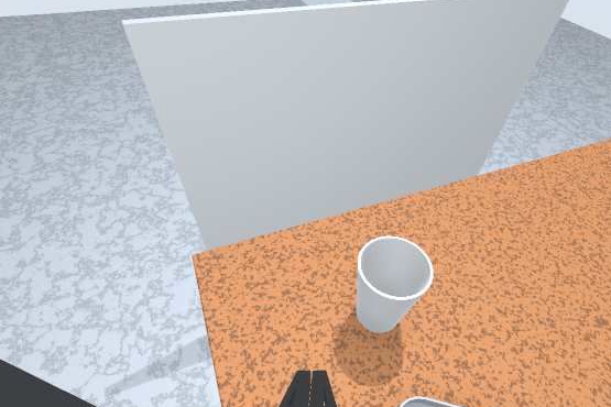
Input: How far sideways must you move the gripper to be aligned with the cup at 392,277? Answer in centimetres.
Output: 8.8 centimetres right to line up with the cup at 392,277.
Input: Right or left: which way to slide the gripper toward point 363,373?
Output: Right, judging by the image.
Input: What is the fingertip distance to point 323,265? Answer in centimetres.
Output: Estimated at 33.1 centimetres.
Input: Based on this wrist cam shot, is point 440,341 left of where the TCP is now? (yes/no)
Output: No
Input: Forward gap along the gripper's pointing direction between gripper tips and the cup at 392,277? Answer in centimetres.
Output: I'd say 27.3 centimetres.
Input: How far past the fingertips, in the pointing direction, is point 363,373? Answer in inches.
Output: That'd be 9.2 inches.
